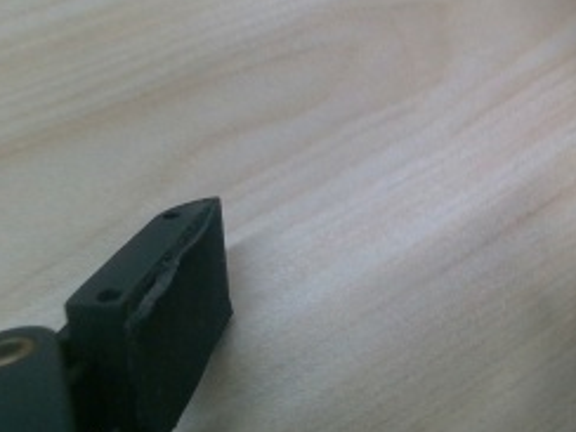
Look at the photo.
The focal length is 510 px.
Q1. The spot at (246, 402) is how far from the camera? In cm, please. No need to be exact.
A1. 10 centimetres

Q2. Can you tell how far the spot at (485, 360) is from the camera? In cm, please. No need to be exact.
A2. 10 centimetres

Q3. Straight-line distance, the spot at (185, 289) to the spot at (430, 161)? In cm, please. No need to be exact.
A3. 7 centimetres

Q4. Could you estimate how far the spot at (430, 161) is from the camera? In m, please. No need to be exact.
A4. 0.12 metres

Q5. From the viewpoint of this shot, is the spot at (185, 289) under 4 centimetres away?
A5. no

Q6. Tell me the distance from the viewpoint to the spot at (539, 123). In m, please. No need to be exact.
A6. 0.12 metres

